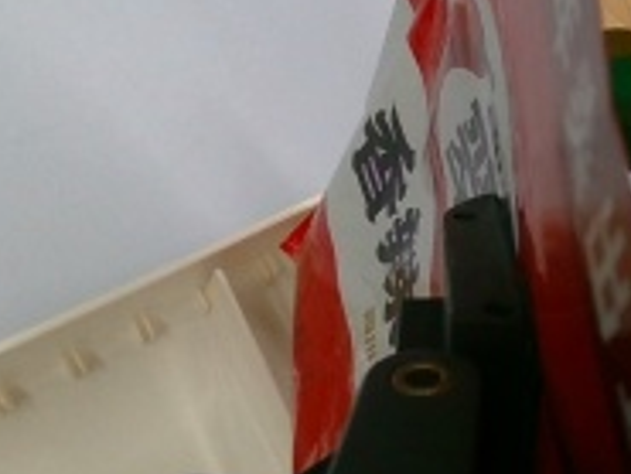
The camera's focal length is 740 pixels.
What's farther from the viewpoint: the point at <131, 11> or the point at <49, 455>?
The point at <131, 11> is more distant.
What's the z-distance of the point at <46, 141> from the camera?
The camera is 309 mm from the point at <46, 141>.
Tell me how far into the scene the point at <376, 393> sits, measured from the camera.
About 71 mm from the camera.
i need the depth for the point at <196, 155>
Close to 318 mm.
Let me check the distance from the point at <104, 267> to the point at <271, 35>.
The distance is about 123 mm.
Need depth of the point at <104, 267> from the camera.
Roughly 300 mm.
